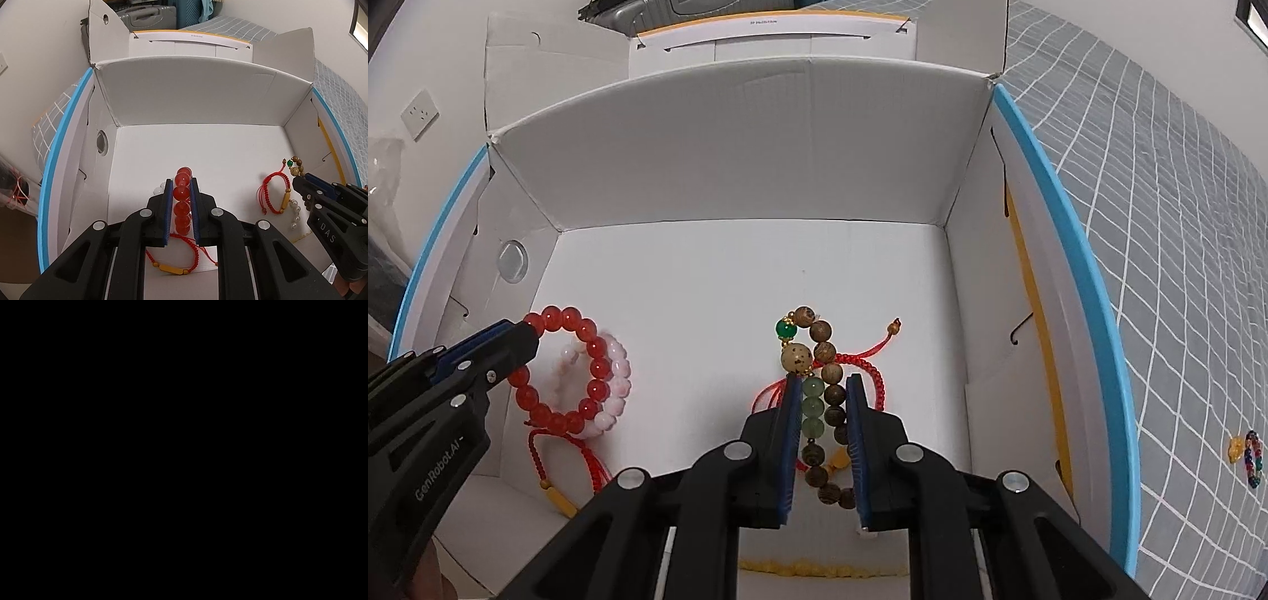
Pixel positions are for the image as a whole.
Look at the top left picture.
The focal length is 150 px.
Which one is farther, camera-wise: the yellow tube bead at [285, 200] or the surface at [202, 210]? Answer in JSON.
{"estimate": "yellow tube bead at [285, 200]"}
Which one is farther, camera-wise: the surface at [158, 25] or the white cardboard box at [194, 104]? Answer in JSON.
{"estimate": "surface at [158, 25]"}
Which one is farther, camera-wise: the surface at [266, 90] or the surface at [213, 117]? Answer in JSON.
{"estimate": "surface at [213, 117]"}
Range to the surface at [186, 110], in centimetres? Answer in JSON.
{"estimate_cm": 22}
